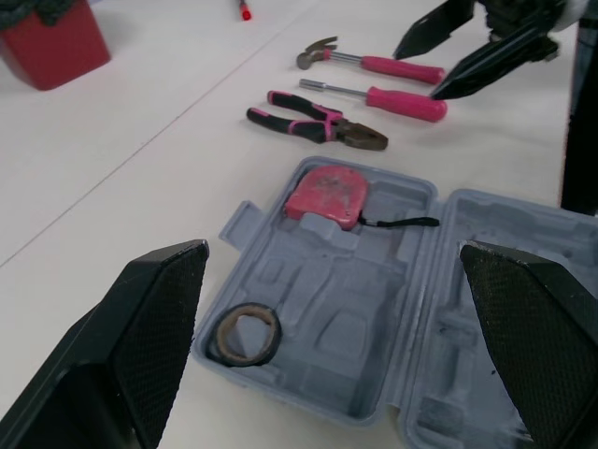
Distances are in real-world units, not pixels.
How far from point (185, 129) is point (434, 27)? No need to be exact. -> 11 in
I'd like the distance from the camera to point (245, 381). No need to be exact. -> 8 in
Ranking point (185, 129) and point (299, 217) by distance from the camera, which comes out farther? -> Point (185, 129)
How far away from the viewer does point (434, 27) sit? No need to be exact. -> 13 in
What's the distance from my viewpoint to point (291, 113)? No need to be exact. -> 16 in
